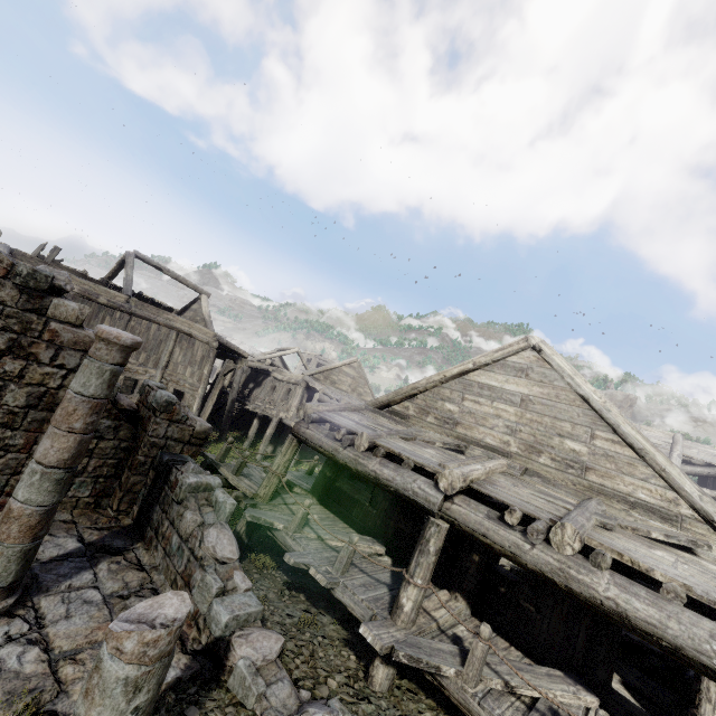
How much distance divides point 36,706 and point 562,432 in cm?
905

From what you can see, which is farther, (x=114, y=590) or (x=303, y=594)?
(x=303, y=594)

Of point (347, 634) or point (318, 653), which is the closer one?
point (318, 653)

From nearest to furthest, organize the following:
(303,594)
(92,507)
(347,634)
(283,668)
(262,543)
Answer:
(283,668), (347,634), (92,507), (303,594), (262,543)

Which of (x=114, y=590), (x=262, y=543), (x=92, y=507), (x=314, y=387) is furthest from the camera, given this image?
(x=314, y=387)

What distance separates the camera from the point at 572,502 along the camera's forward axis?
6484mm

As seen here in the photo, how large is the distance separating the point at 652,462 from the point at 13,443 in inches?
461

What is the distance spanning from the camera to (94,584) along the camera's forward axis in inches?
230

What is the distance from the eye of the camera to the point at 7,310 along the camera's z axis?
19.9ft

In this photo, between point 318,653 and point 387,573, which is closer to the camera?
point 318,653

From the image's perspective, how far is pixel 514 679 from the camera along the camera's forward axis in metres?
5.46

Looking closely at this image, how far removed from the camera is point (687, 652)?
13.6 ft

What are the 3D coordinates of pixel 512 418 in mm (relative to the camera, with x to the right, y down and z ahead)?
(3686, 1450, 8516)

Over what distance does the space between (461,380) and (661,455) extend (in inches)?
170

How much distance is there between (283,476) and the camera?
923 centimetres

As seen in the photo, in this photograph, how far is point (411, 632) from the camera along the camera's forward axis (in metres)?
5.80

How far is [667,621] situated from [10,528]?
8273 millimetres

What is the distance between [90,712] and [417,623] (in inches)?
201

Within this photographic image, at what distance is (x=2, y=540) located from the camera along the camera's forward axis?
181 inches

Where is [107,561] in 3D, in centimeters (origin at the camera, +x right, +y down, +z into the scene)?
(-451, 366, 645)

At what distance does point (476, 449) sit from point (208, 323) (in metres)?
18.1

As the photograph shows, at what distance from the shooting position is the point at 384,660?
580 centimetres

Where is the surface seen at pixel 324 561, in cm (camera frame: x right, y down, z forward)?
(-67, 411, 725)
